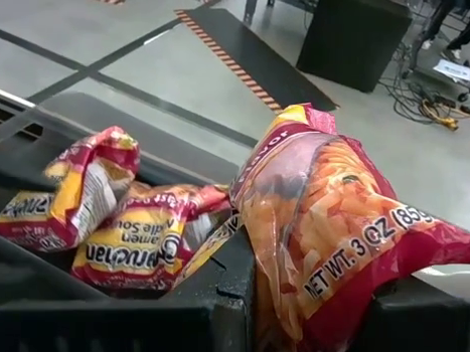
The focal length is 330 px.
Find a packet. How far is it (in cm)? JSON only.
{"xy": [46, 221], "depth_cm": 22.3}
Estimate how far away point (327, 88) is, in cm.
233.0
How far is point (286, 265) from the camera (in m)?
0.073
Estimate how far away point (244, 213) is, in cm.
9.0
